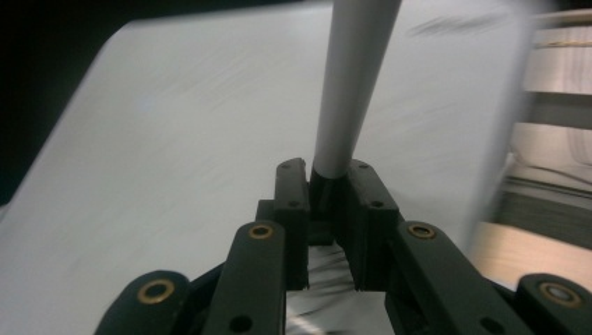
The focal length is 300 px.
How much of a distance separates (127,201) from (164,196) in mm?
37

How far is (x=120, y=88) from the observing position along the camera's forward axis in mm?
269

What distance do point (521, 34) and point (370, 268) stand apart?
0.100m

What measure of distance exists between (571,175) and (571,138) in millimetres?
358

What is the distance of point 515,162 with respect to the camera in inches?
60.96

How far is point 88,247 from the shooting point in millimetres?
201

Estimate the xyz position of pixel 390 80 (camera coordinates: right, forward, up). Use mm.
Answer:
(40, 129, 37)

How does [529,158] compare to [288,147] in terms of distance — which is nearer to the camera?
[288,147]

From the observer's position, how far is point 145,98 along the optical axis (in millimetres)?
237

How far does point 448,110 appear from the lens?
0.111 m

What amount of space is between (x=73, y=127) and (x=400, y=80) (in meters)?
0.309

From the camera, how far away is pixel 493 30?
0.370ft

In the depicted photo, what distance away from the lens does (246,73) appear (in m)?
0.182

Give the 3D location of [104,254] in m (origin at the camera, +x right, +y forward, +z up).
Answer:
(-0.120, 0.189, -0.055)

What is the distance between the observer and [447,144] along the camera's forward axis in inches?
4.20

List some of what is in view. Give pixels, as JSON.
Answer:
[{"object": "white marker", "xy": [353, 84]}]

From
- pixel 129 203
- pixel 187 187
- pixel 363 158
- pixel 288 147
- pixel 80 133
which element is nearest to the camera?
pixel 363 158

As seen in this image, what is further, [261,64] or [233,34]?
[233,34]
